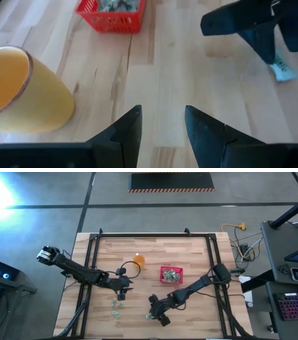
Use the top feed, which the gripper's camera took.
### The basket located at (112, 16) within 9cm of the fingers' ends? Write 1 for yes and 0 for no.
0

